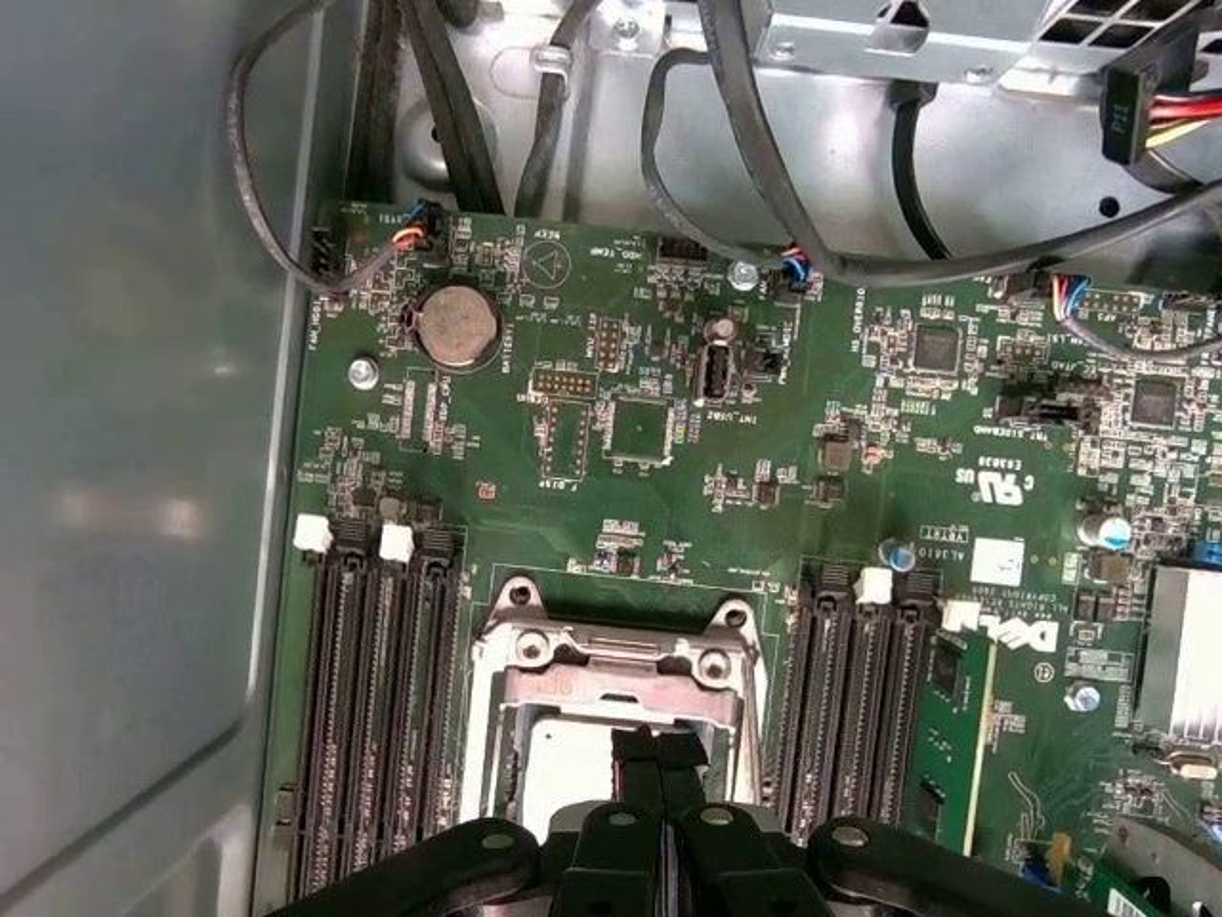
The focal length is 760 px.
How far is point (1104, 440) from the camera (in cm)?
19.4
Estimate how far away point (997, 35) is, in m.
0.11
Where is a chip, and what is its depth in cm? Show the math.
Location: (936, 344)
Opposite edges: (933, 370), (937, 325)
Span in pixels = sqrt((937 - 933)**2 + (370 - 325)**2) = 45 px
Actual span ~ 1.2 cm
Depth = focal length * actual span / span in pixels = 760 * 1.2 / 45 = 20.3 cm
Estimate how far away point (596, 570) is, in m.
0.20
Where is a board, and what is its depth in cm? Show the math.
Location: (579, 463)
Opposite edges: (302, 388), (1146, 614)
Span in pixels = sqrt((1146 - 302)**2 + (614 - 388)**2) = 874 px
Actual span ~ 22.8 cm
Depth = focal length * actual span / span in pixels = 760 * 22.8 / 874 = 19.8 cm
